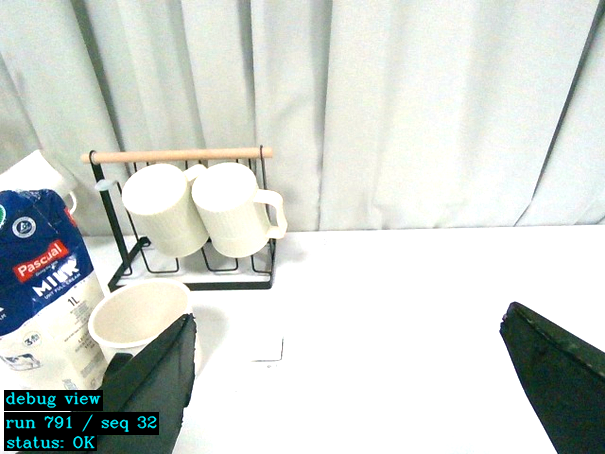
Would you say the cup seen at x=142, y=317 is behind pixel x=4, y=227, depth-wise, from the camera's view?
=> yes
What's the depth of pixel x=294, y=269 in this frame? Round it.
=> About 56 cm from the camera.
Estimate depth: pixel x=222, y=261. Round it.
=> About 57 cm.
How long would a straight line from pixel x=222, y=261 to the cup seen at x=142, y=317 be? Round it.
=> I'd say 17 cm.
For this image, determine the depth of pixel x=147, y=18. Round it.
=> 45 cm from the camera.
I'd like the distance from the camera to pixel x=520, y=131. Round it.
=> 54 cm, roughly.
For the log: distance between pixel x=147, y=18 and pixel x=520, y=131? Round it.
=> Just about 52 cm.
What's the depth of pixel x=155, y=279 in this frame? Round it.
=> The depth is 41 cm.
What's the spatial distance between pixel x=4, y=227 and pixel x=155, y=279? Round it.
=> roughly 15 cm
